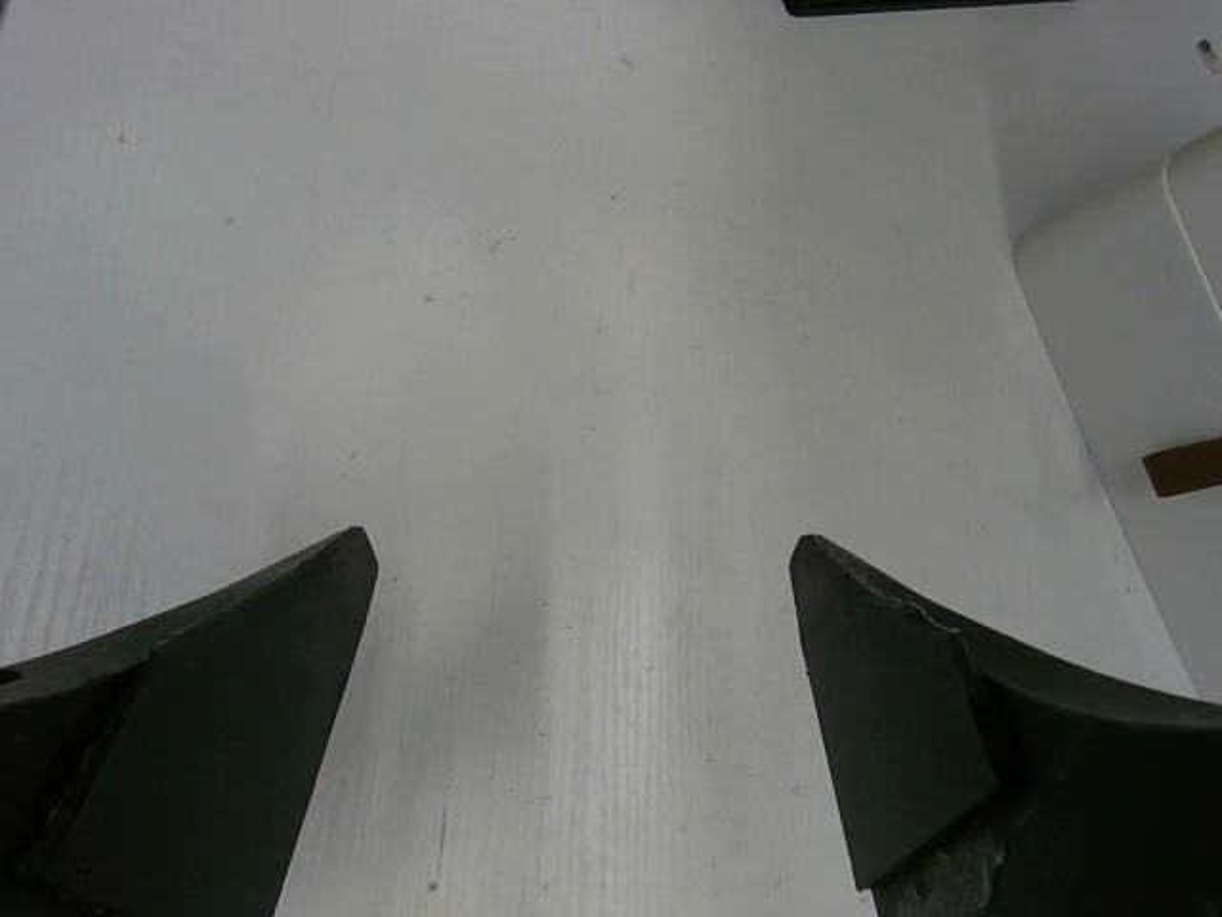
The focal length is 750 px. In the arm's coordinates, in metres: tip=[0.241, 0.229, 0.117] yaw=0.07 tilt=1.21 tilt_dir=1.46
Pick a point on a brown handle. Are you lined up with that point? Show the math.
Brown handle: at (1186, 469)
Spot straight below the gripper: (458, 600)
Gap right in the picture: about 0.316 m
Gap up in the picture: about 0.068 m
Picture right, in the arm's axes = (cos(yaw), sin(yaw)) = (cos(0.07), sin(0.07)) = (0.998, 0.070)
Picture up, in the arm's axes = (-sin(yaw), cos(yaw)) = (-0.070, 0.998)
Move = gap right * picture right + gap up * picture up = 0.316 * (0.998, 0.070) + 0.068 * (-0.070, 0.998) = (0.311, 0.090) m
New position = tip + move = (0.241, 0.229) + (0.311, 0.090) = (0.552, 0.319) m
Length of the move = sqrt(0.311^2 + 0.090^2) = 0.324 m
Lined up (within 0.02 m)? 0.324 >= 0.02, so no
